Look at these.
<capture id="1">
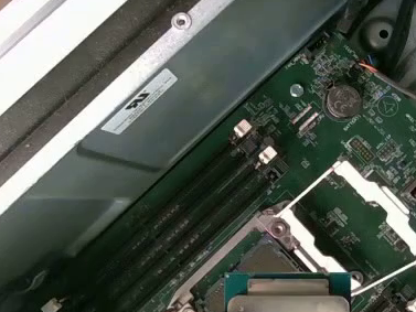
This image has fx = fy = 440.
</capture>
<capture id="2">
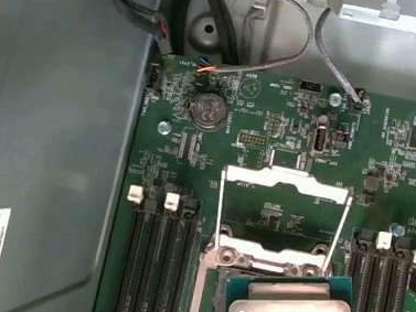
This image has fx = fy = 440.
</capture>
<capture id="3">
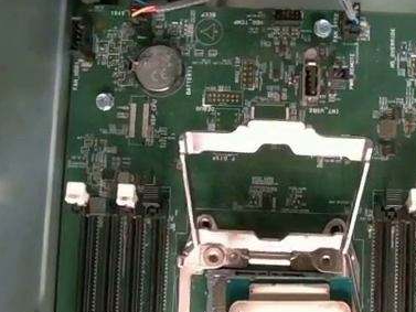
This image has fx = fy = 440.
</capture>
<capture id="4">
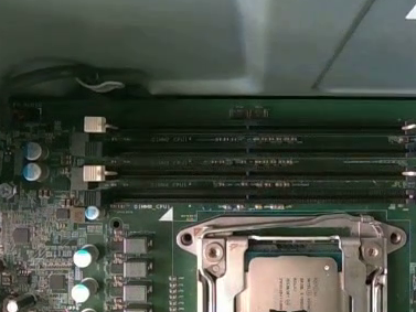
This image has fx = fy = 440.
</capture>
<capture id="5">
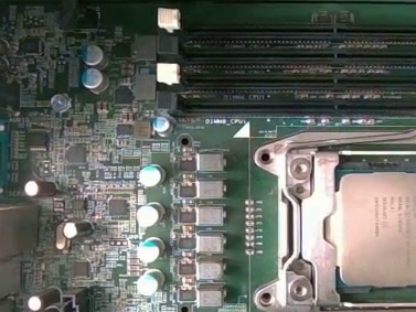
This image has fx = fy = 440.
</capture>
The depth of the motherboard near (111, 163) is 17.9 centimeters.
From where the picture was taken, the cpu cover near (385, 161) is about 16.5 centimeters away.
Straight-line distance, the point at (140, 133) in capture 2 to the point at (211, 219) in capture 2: 6.5 centimeters.
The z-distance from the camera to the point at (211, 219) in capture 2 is 25.1 centimeters.
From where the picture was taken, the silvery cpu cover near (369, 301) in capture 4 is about 18.3 centimeters away.
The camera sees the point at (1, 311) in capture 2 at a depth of 17.0 centimeters.
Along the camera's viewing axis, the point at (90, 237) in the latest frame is 17.9 centimeters out.
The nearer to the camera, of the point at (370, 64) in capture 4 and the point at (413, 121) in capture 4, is the point at (370, 64) in capture 4.
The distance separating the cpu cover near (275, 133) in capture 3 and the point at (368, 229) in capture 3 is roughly 7.4 centimeters.
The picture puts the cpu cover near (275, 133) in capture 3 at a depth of 13.6 centimeters.
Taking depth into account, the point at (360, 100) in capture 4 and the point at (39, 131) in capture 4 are 14.7 centimeters apart.
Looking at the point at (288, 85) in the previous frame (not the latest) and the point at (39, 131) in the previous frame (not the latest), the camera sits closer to the point at (288, 85) in the previous frame (not the latest).
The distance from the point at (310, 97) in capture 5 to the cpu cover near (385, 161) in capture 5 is 3.9 centimeters.
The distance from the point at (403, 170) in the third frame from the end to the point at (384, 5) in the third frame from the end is 8.2 centimeters.
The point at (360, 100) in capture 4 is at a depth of 19.2 centimeters.
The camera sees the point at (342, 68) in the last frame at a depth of 16.9 centimeters.
